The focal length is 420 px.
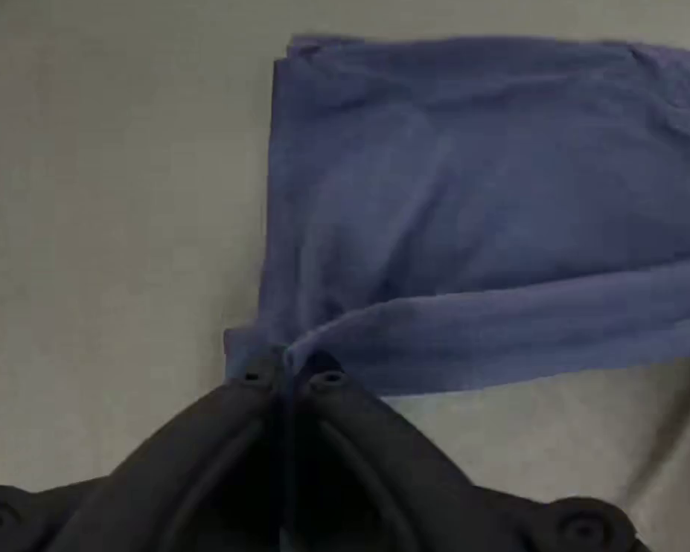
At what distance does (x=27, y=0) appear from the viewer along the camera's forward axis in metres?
0.46

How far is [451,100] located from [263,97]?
6.02 inches

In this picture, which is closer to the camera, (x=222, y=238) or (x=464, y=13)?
(x=222, y=238)

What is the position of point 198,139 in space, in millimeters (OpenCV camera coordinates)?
(-111, -101, 294)

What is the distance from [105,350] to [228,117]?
20.0cm

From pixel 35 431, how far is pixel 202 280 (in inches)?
5.33

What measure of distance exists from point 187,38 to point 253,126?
17.5cm

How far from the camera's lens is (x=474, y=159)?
26.0 cm

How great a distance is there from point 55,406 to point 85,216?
0.13 meters

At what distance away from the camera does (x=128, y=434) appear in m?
0.20

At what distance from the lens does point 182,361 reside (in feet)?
0.70

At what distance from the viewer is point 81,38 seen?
37.9cm

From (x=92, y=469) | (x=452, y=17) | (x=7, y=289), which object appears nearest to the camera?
(x=92, y=469)

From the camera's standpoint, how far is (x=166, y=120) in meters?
0.30

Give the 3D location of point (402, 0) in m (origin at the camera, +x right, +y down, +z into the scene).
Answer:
(0.077, -0.320, 0.425)

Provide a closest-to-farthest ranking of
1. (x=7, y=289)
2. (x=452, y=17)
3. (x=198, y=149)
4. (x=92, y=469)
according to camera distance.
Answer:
(x=92, y=469) → (x=7, y=289) → (x=198, y=149) → (x=452, y=17)

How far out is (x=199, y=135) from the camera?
11.69 inches

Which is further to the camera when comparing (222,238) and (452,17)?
(452,17)

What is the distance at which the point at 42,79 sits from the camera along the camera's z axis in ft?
1.10

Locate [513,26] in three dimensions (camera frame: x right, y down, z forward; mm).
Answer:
(204, -273, 405)

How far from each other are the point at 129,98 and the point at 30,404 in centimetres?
26.8

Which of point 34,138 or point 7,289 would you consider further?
point 34,138

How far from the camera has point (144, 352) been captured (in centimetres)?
21.6
